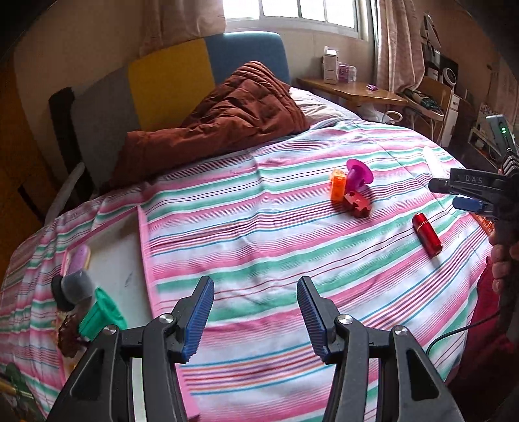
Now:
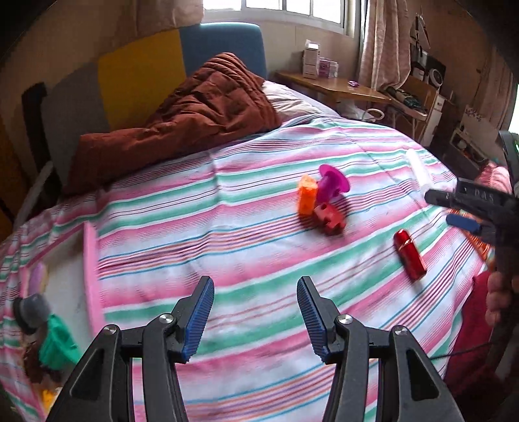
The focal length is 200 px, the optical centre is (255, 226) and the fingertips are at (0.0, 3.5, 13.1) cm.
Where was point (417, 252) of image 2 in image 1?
[434, 233]
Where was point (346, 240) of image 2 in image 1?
[373, 221]
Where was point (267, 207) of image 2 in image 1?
[304, 195]
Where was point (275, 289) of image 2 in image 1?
[315, 258]
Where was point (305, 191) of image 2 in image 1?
[336, 180]
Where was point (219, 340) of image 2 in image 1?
[269, 300]
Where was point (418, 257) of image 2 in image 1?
[435, 236]
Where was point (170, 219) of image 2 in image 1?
[219, 205]
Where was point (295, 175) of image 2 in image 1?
[326, 170]
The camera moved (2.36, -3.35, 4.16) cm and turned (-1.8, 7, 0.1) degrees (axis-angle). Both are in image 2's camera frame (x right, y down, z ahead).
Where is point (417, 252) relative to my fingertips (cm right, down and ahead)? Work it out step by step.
In image 1: (434, 233)
Lens distortion: too large to triangulate
Estimated depth: about 19.3 cm
Right of the camera: about 21.0 cm
Down from the camera: about 3.4 cm
From the fingertips = (right, down, depth) - fingertips = (21.0, 3.4, 19.3) - (0.0, 3.5, 13.1) = (21.0, -0.1, 6.2) cm
Between the fingers? no
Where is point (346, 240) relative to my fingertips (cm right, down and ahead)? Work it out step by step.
In image 1: (373, 221)
Lens distortion: too large to triangulate
Estimated depth: about 23.8 cm
Right of the camera: about 11.8 cm
Down from the camera: about 1.8 cm
From the fingertips = (right, down, depth) - fingertips = (11.8, 1.8, 23.8) - (0.0, 3.5, 13.1) = (11.8, -1.7, 10.7) cm
Between the fingers? no
